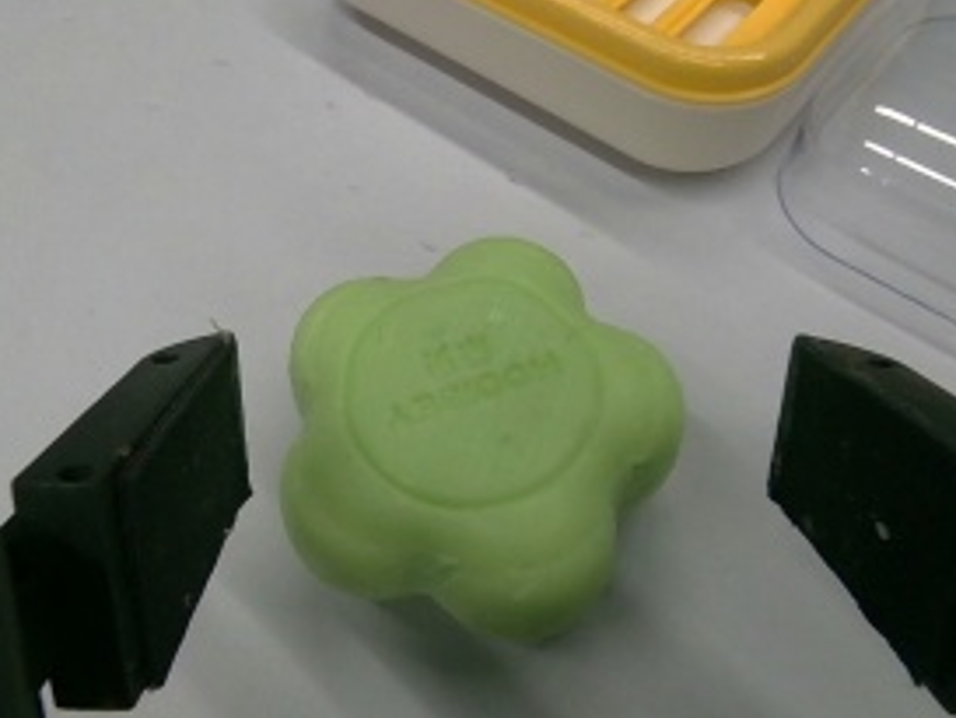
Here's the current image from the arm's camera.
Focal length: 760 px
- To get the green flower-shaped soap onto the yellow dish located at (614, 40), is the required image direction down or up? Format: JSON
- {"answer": "up"}
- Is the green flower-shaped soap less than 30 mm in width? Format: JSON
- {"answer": false}
